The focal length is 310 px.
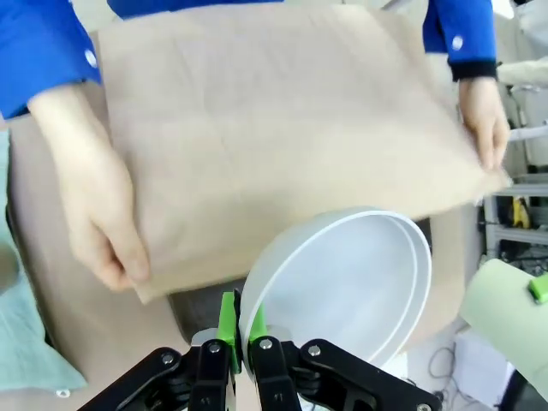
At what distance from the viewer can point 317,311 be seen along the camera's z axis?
172 millimetres

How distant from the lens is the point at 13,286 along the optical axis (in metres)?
0.296

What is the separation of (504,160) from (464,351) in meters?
1.374

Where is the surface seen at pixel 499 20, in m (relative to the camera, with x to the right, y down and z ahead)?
(2.081, -1.720, 1.819)

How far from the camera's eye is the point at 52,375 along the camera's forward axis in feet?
1.000

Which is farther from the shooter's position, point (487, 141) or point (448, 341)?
point (448, 341)

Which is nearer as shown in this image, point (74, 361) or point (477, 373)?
point (74, 361)

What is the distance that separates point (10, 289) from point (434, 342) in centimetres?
212.7

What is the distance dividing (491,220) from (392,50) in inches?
65.85

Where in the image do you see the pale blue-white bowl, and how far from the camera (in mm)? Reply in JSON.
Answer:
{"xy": [342, 291], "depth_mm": 172}

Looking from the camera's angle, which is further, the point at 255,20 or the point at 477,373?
the point at 477,373

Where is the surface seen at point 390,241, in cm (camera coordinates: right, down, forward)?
(6.5, 1.6, 15.6)

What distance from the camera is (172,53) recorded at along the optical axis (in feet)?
1.156

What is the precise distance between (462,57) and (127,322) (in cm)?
54.8

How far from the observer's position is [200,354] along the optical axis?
0.097 metres

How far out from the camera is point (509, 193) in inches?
57.72

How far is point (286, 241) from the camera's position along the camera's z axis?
0.417 ft

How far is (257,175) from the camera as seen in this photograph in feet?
1.121
